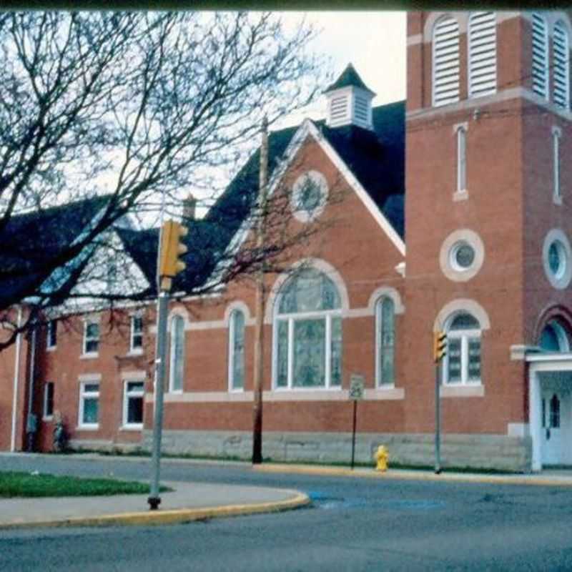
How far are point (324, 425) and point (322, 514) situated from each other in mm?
19840

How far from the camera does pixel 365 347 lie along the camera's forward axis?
34750 millimetres

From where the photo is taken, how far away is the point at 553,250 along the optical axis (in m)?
32.5

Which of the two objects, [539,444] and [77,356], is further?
[77,356]

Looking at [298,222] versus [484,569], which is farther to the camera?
[298,222]

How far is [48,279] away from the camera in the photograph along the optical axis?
1855 centimetres

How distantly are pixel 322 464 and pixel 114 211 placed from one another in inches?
762

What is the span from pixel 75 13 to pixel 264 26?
2.91 metres

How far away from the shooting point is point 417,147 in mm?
33500

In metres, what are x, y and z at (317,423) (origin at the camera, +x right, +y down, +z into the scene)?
(1.06, 4.68, 35.72)

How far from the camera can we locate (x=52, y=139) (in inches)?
583

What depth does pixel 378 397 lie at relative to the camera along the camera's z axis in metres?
34.0

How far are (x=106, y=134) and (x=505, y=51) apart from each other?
762 inches

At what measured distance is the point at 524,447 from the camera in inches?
1166

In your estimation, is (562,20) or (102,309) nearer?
(102,309)

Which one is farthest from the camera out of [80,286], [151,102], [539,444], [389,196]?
[389,196]

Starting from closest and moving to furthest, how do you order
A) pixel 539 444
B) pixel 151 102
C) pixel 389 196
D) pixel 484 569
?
pixel 484 569
pixel 151 102
pixel 539 444
pixel 389 196

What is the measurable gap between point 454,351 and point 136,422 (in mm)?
16017

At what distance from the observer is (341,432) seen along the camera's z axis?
35.0 meters

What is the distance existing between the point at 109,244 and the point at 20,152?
2.51m

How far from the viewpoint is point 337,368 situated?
3569cm

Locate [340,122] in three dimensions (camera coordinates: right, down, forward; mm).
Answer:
(2118, -6325, 40656)

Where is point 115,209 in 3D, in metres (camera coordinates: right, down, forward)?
(-2.57, -1.15, 15.84)
